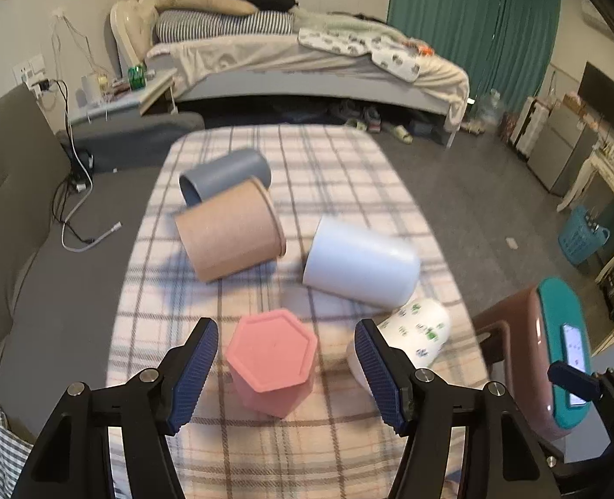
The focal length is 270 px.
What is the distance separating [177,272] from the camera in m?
0.272

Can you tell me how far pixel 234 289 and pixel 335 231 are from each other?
0.121m

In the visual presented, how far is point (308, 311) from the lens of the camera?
26.2 cm

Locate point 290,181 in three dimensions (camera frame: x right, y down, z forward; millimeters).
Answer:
(-24, -102, 388)

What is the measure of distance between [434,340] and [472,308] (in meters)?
0.883

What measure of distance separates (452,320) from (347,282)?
145 mm

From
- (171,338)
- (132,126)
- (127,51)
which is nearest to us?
(171,338)

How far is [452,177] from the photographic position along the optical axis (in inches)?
55.93

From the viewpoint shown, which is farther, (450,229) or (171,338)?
(450,229)

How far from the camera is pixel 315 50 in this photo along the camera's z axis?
1145mm

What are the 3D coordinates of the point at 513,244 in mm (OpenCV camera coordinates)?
(1133, -32, 1134)

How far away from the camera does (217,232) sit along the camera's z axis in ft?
0.736

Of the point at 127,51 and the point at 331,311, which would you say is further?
the point at 127,51

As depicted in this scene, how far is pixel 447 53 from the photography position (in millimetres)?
2271

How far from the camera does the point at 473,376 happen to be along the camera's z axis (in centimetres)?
22.3

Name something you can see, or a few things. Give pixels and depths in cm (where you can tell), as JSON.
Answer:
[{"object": "unmade bed", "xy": [295, 63], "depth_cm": 119.1}, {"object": "pale wall", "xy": [14, 41]}]

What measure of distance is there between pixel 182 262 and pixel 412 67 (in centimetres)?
161.5

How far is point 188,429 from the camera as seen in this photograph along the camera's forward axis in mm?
174
